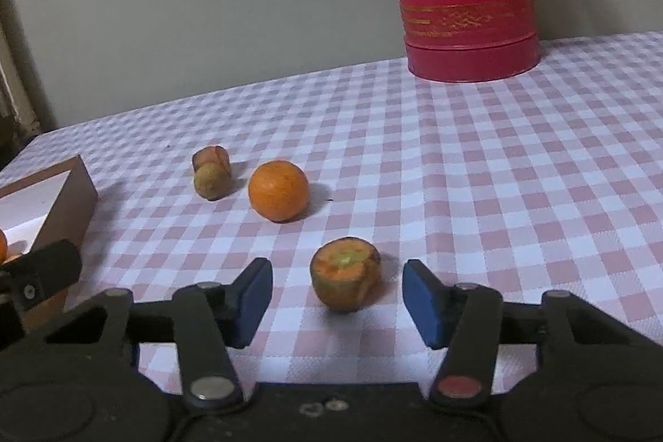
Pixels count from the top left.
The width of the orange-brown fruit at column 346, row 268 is 31 mm.
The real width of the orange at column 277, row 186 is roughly 37 mm.
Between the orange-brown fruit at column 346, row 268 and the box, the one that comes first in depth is the orange-brown fruit.
